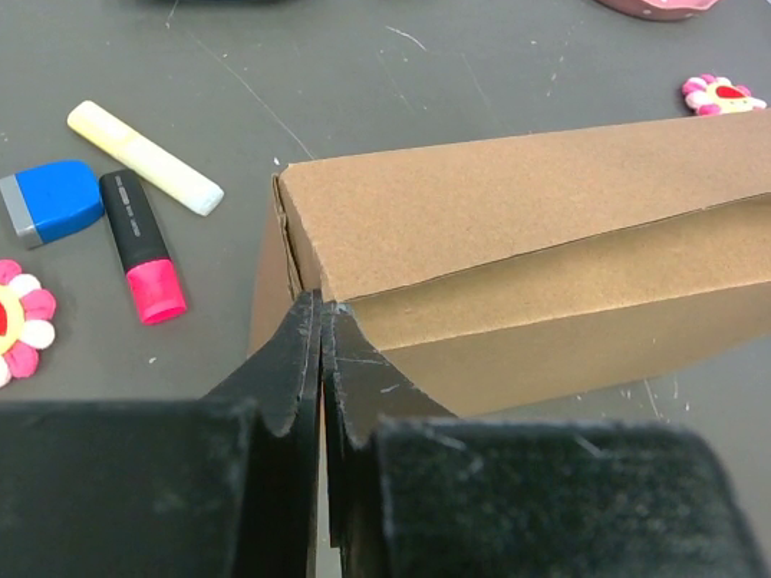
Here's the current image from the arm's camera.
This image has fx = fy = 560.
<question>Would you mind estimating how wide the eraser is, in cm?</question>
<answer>5.2 cm.</answer>
